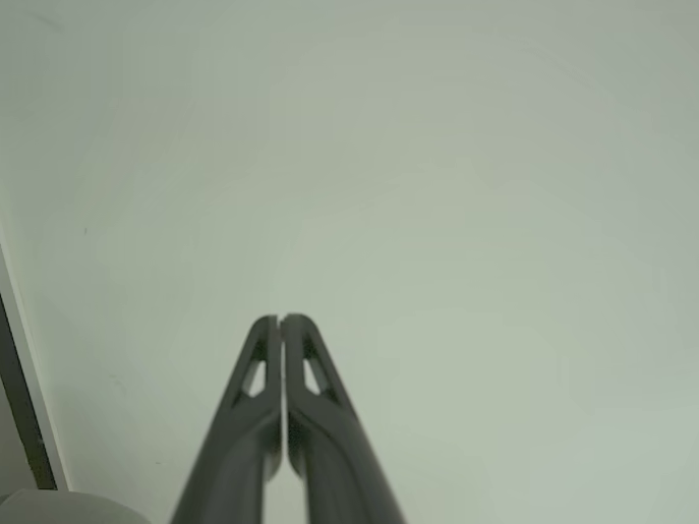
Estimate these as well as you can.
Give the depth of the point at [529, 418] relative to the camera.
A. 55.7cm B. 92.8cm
B

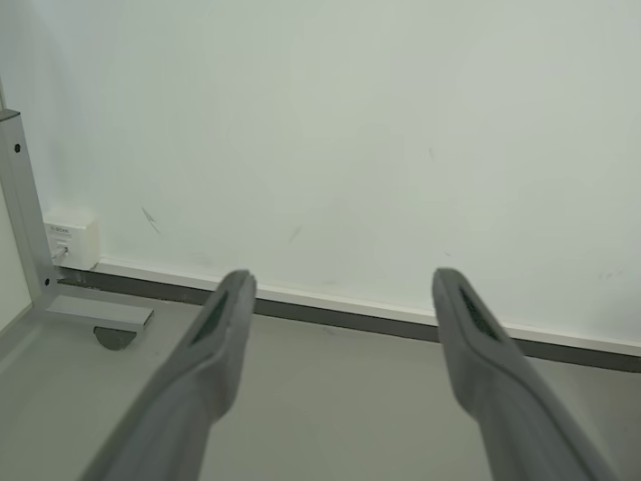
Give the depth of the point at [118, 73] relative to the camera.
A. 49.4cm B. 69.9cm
B

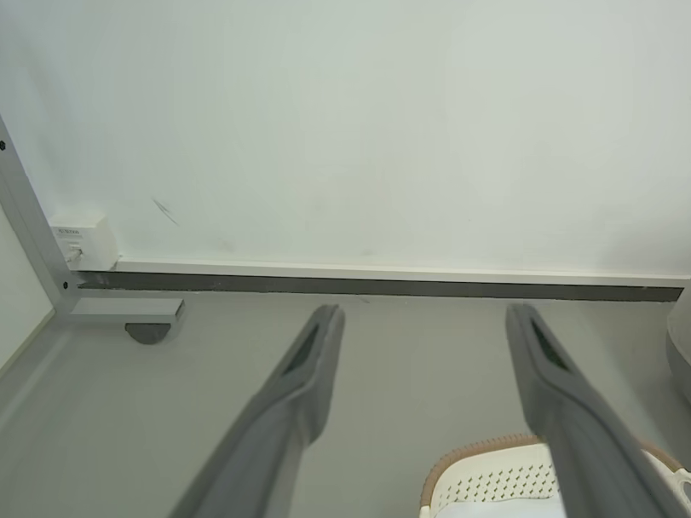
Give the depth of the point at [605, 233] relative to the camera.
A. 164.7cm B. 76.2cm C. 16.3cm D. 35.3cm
B

